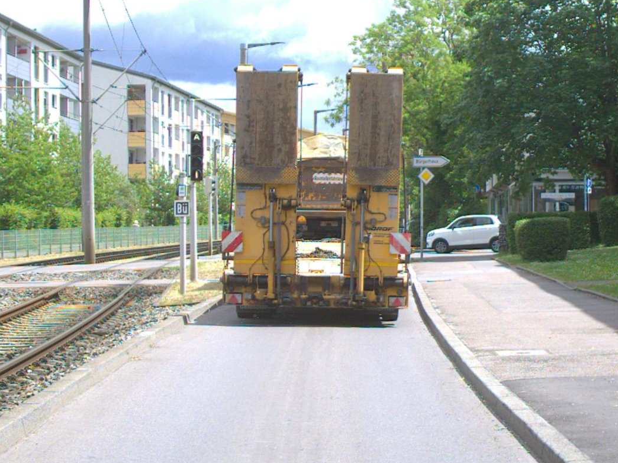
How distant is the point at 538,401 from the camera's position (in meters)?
15.2

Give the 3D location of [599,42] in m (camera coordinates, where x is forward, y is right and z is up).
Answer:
(67.90, 9.71, 6.28)

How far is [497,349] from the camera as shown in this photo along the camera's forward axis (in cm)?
2104

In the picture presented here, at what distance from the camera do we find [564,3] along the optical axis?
68.7 m

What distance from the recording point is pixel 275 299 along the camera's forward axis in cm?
2718

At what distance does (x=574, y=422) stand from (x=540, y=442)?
1.12 ft

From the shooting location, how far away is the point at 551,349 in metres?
20.7

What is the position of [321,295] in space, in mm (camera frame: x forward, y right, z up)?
(27209, 164, -864)

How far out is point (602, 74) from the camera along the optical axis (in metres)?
67.7

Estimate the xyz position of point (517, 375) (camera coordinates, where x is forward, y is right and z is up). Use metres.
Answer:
(17.80, 1.83, -1.26)

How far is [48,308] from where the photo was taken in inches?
1373

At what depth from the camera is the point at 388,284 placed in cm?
2711

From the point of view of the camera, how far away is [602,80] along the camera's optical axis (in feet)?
221

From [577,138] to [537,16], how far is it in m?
4.37

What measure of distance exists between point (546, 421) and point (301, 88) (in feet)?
45.0

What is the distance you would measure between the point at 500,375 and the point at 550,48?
52871 mm
